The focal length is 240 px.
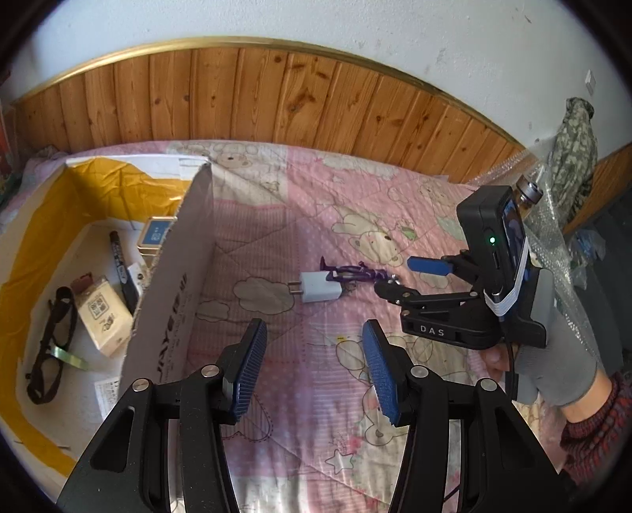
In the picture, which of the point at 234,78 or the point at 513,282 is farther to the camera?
the point at 234,78

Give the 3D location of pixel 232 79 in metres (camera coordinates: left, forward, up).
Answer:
(0.149, 0.345, 0.341)

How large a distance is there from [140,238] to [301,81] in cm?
39.1

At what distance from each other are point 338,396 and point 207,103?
0.524 meters

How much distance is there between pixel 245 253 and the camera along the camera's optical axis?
291 millimetres

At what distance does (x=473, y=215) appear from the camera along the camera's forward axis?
4.84 inches

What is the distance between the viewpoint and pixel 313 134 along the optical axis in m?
0.472

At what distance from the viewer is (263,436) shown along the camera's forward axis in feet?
0.569

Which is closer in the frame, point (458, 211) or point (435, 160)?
point (458, 211)

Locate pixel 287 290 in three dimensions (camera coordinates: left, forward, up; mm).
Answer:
(29, 274, -33)

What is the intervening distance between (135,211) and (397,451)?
0.407m

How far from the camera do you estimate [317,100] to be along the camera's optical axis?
408 mm

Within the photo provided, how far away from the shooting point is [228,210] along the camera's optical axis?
0.325 m

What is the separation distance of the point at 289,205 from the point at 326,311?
176 millimetres

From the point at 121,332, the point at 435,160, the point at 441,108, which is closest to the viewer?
the point at 121,332

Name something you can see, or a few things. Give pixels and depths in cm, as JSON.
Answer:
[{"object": "marker", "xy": [121, 261], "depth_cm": 22.6}, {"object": "adapter", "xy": [320, 287], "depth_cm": 26.3}, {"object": "white cardboard box", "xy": [174, 300], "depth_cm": 15.3}]

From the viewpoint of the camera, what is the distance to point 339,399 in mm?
210

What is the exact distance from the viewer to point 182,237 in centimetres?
16.1
